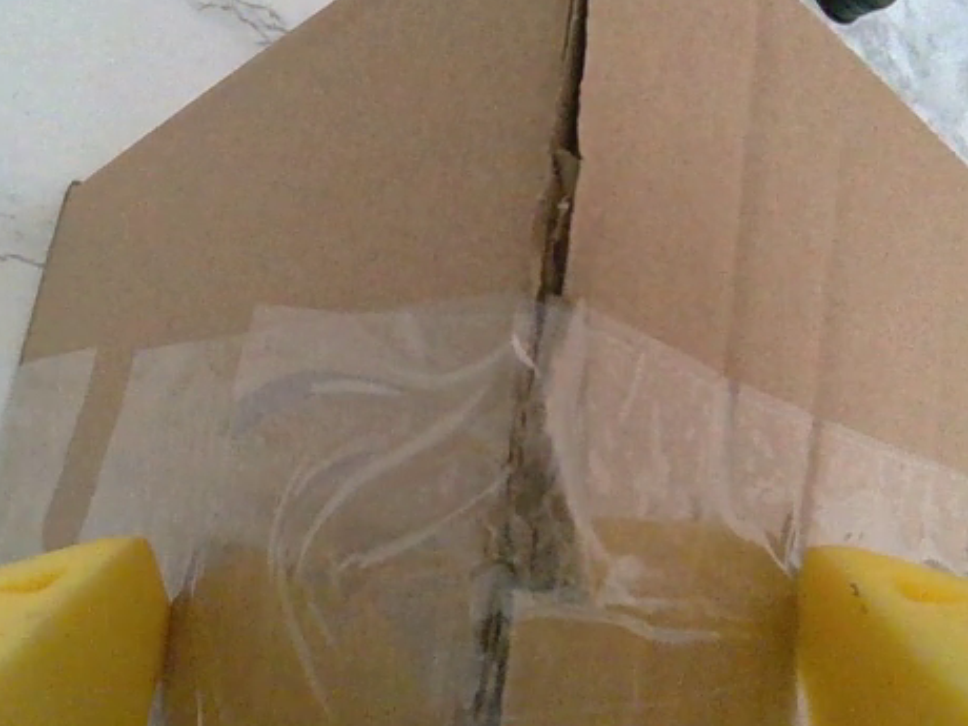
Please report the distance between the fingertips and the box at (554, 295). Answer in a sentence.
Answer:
Measured at the fingertips, my distance to the box at (554, 295) is 4.2 centimeters.
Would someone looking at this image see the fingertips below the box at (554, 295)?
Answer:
Yes.
